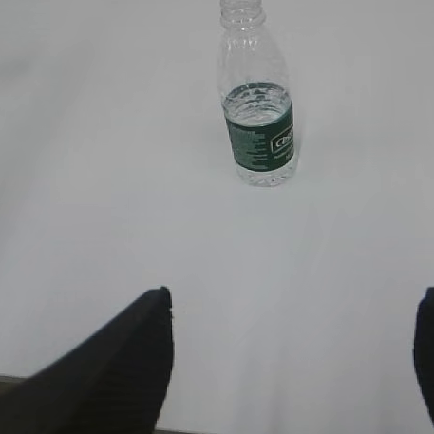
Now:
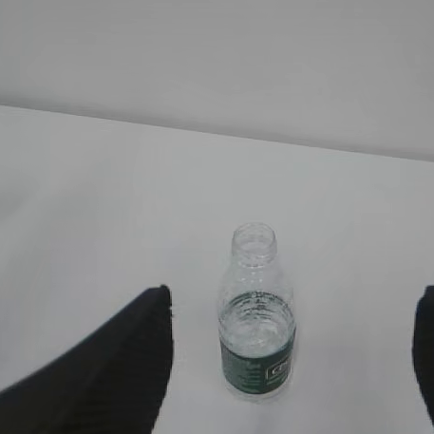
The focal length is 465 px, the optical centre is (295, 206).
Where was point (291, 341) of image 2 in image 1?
[290, 111]
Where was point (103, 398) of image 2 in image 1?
on the gripper
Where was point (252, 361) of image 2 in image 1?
[256, 130]
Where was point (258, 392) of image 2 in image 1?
[266, 169]
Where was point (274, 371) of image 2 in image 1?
[278, 144]
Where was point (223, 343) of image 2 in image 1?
[228, 118]
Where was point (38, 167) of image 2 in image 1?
[36, 31]
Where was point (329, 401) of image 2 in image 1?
[331, 179]
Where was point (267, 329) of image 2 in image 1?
[265, 96]
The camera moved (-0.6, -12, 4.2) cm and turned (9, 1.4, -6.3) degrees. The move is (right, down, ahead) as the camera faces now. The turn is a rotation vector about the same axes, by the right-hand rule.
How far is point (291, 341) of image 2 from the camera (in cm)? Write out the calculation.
In image 1: (290, 111)
Lens distortion: small
With the camera's turn undone = (290, 111) rotated by (-9, -1.4, 6.3) degrees = (285, 185)
Parallax in y = 185 - 341 = -156 px
Pixels from centre = 185 - 206 = -21 px
Depth = (focal length × move down - pixels from centre × move ahead) / parallax = (465 × (-12) - (-21) × 4.2) / (-156) = (-5580 - (-88.2)) / (-156) = -5491.8 / (-156) = 35.2 cm
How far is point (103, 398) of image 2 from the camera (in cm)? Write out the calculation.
In image 1: it moves with the camera, so can't triangulate
Depth ≈ 8.0 cm
